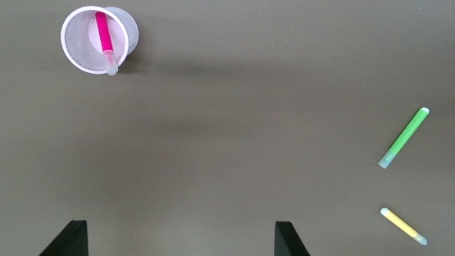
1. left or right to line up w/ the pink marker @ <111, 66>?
Left.
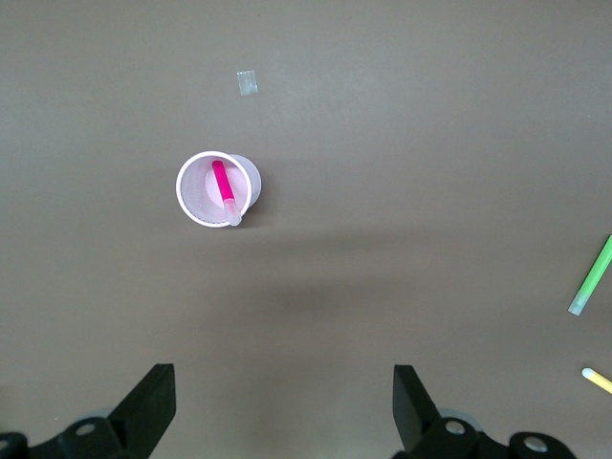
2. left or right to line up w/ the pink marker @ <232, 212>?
Left.
